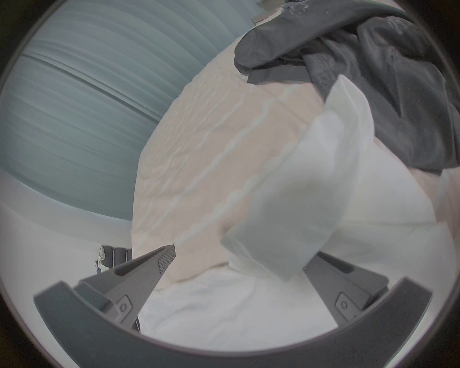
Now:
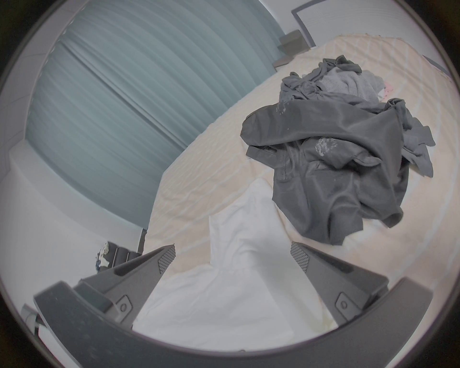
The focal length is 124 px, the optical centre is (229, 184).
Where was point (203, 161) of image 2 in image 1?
[184, 117]
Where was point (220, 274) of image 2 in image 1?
[259, 286]
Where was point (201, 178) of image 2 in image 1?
[184, 135]
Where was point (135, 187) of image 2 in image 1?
[116, 179]
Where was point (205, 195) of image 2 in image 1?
[194, 151]
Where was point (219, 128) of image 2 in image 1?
[198, 81]
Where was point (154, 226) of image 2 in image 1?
[137, 215]
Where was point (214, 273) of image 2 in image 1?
[244, 284]
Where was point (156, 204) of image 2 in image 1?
[137, 189]
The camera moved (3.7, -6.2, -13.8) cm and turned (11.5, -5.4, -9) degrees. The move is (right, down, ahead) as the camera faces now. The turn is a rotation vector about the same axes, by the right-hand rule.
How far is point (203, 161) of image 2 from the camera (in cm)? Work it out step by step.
In image 1: (184, 117)
Lens distortion: too large to triangulate
Estimated depth ~ 58.8 cm
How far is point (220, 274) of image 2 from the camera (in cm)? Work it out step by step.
In image 1: (259, 286)
Lens distortion: too large to triangulate
Estimated depth ~ 20.6 cm
